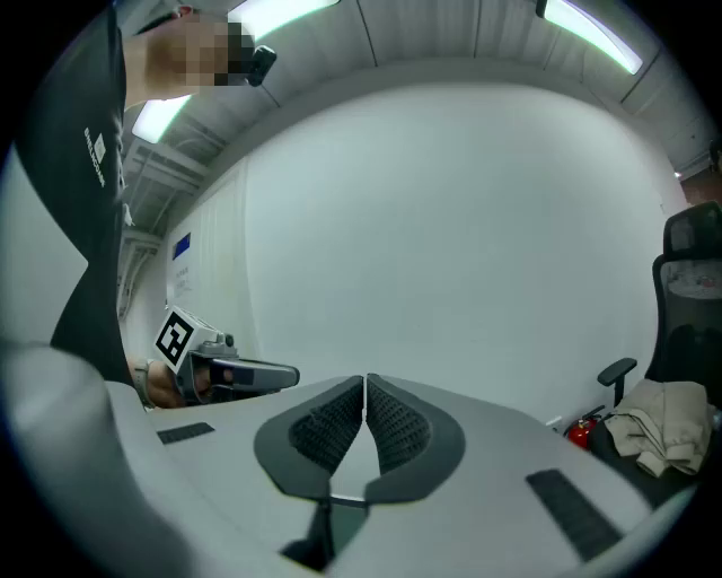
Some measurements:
<question>Between the spot at 350,201 and the wall located at 450,226, what's closest to the camera? Reply in plain English.</question>
<answer>The nearer to the camera, of the spot at 350,201 and the wall located at 450,226, is the wall located at 450,226.</answer>
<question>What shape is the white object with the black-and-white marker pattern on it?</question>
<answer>It is shaped like a cube.</answer>
<question>Please give distance of the wall located at 450,226 from the spot at 425,174. Reply in plain English.</question>
<answer>The distance separating the wall located at 450,226 and the spot at 425,174 is roughly 235 mm.</answer>
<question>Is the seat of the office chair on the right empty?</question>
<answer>No, there is a beige cloth lying on it.</answer>
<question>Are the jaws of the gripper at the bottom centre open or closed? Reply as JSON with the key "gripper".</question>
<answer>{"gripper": "closed"}</answer>
